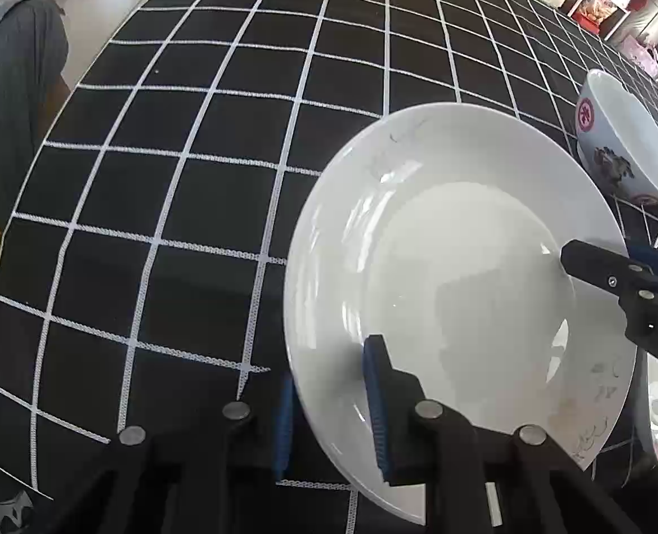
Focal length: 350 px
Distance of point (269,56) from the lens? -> 18.5 centimeters.
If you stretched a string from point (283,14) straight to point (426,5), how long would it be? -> 13.7 centimeters.
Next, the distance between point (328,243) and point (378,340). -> 3.9 centimeters.
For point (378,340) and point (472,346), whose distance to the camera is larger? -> Point (472,346).
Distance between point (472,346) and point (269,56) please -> 20.1 centimeters.
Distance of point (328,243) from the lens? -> 12.5 centimeters.
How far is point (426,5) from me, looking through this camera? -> 23.6 centimeters.
